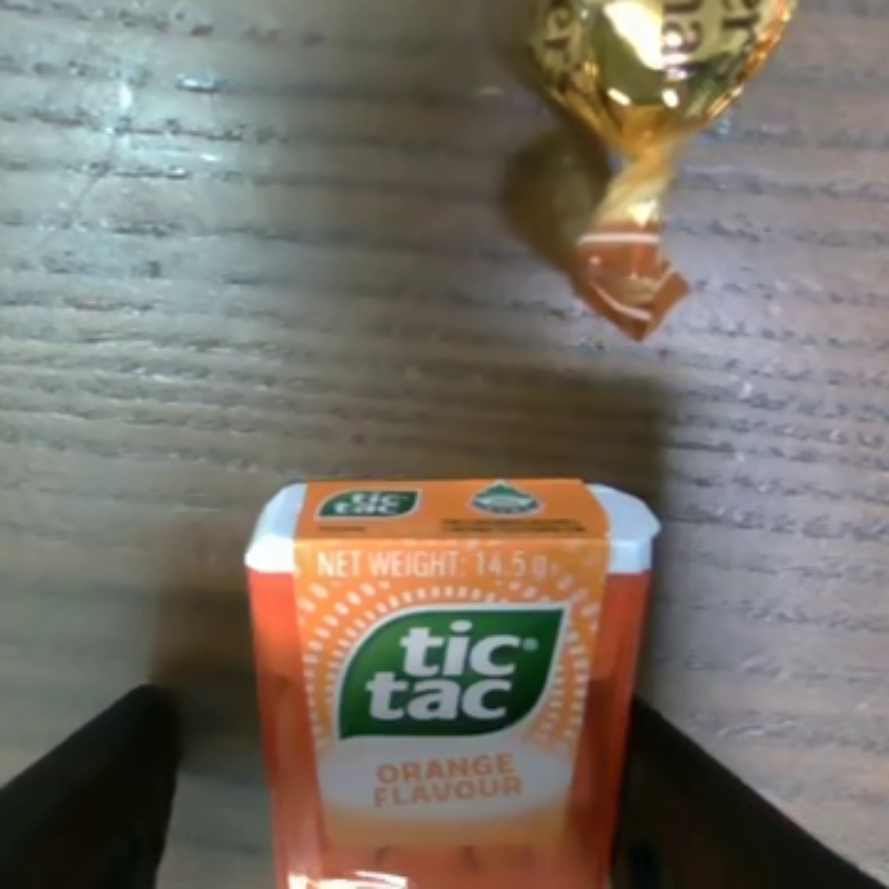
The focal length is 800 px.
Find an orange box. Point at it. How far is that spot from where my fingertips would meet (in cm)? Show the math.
Where the fingertips would meet: at (369, 743), depth ~ 9.6 cm
Orange box: at (448, 593), depth ~ 7.0 cm
Forward = object depth - fingertip depth = 7.0 - 9.6 = -2.6 cm
Right of the fingertips ~ 0.7 cm
Down from the fingertips ~ -2.3 cm
Total distance = sqrt(forward**2 + right**2 + down**2) = sqrt((-2.6)**2 + 0.7**2 + (-2.3)**2) = 3.5 cm
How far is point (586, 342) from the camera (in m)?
0.080
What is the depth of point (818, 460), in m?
0.083
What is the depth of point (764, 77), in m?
0.070
